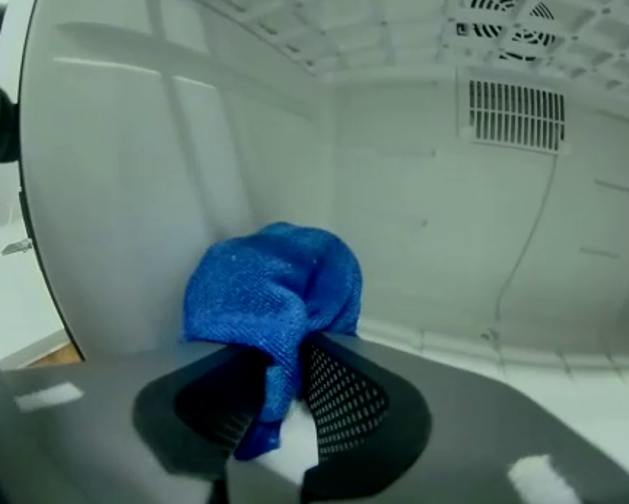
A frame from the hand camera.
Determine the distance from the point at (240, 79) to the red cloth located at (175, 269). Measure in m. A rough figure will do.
There isn't a red cloth in this view.
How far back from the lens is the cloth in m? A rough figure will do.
~0.09 metres
